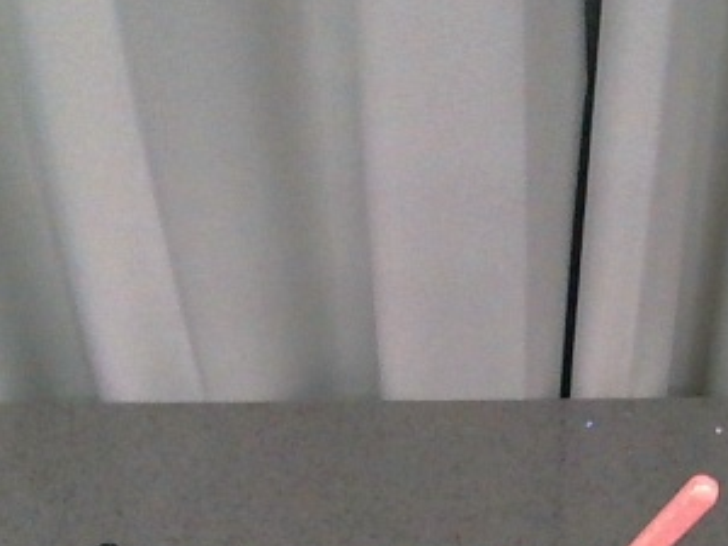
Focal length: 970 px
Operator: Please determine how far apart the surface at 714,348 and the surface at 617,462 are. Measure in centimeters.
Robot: 13.3
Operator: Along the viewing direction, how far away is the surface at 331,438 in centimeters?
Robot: 62.5
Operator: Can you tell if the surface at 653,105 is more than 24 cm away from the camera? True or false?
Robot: True.
